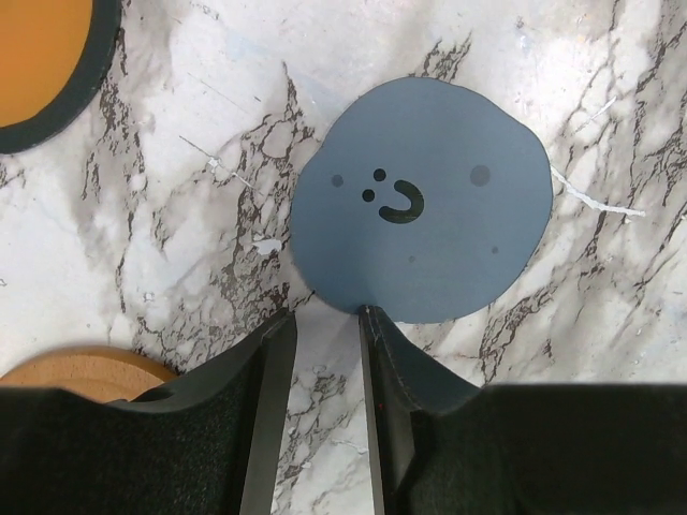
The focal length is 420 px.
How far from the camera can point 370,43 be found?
13.0 centimetres

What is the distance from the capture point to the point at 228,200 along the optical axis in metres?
0.140

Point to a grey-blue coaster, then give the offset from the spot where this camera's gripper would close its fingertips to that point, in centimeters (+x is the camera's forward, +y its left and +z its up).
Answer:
[424, 199], offset (-0.6, -3.3, 4.0)

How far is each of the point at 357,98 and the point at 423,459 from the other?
4.43 inches

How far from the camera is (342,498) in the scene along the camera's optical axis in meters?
0.174

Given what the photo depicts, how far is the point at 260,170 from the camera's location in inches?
5.45

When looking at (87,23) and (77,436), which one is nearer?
(77,436)

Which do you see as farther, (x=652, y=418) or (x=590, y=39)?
(x=590, y=39)

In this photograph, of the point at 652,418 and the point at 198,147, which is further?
the point at 198,147

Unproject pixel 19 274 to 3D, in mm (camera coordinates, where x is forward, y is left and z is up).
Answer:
(143, 113, -4)

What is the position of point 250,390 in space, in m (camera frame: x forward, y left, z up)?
(0.085, 0.020, -0.026)

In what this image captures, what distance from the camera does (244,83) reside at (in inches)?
5.17

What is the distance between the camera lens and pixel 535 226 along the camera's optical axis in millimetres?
148

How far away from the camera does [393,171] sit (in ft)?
0.459

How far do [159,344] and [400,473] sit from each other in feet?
0.397

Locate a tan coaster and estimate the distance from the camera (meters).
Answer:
[75,370], 0.146 meters

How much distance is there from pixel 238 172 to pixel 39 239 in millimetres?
72

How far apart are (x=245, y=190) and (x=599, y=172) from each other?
0.122 m

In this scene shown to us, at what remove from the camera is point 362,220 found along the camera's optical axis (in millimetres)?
143
